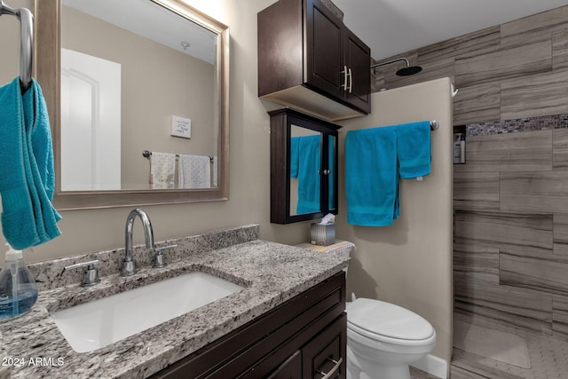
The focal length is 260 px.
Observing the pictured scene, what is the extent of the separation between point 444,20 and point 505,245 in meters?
1.96

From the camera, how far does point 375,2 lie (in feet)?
6.23

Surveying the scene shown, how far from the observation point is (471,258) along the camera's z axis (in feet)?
7.66

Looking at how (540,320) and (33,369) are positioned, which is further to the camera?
(540,320)

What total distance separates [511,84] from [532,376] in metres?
2.17

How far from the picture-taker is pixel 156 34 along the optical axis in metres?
1.05

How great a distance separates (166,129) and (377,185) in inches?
55.8

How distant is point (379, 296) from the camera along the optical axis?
1.98 m

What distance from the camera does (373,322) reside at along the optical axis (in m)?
1.41

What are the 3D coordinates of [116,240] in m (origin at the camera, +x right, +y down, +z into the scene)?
(-0.60, 0.18, 0.92)

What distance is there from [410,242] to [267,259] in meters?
1.25

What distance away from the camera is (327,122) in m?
1.82

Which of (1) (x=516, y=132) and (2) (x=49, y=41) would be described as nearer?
(2) (x=49, y=41)

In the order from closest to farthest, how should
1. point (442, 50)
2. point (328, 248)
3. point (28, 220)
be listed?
point (28, 220)
point (328, 248)
point (442, 50)

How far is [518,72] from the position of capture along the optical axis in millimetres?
2154

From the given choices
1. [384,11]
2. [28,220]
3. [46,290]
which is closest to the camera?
[28,220]

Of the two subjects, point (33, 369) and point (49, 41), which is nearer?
point (33, 369)

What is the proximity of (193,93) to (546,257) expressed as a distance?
2814mm

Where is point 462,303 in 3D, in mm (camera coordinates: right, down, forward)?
(1649, 1056, 2373)

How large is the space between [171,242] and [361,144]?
1.48m

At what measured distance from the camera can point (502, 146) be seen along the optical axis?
221 cm

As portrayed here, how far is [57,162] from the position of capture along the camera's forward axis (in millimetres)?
805

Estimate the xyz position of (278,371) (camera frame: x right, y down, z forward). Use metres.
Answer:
(-0.02, 0.50, 0.71)
